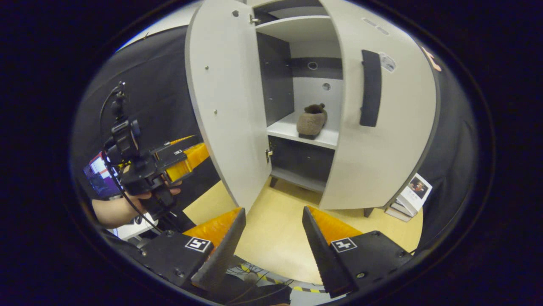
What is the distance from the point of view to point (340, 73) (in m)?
0.416

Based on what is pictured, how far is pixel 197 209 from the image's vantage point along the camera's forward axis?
0.541 meters

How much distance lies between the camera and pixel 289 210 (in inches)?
20.00

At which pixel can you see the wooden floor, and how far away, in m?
[275,229], 0.435 m

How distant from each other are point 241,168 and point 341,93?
1.744ft

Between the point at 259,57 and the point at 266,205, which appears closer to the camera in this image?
the point at 259,57

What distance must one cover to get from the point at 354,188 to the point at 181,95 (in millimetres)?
1041

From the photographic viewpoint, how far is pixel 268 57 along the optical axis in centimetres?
36.1

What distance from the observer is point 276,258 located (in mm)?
331

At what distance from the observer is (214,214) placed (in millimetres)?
518

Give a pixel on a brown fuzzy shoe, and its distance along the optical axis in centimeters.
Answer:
(312, 121), 35.4 centimeters

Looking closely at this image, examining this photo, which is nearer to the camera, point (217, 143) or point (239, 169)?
point (217, 143)

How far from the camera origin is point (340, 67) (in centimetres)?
39.7

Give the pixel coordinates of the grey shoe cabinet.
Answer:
[305, 29]

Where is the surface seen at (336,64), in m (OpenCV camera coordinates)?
(0.272, -0.441, 0.398)

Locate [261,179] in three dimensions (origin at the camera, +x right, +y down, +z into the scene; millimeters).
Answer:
(-38, 94, 479)

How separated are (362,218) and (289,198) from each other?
335 millimetres

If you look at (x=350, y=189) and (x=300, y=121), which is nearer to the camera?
(x=350, y=189)

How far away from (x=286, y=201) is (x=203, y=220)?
1.276ft

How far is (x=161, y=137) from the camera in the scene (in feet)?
2.274
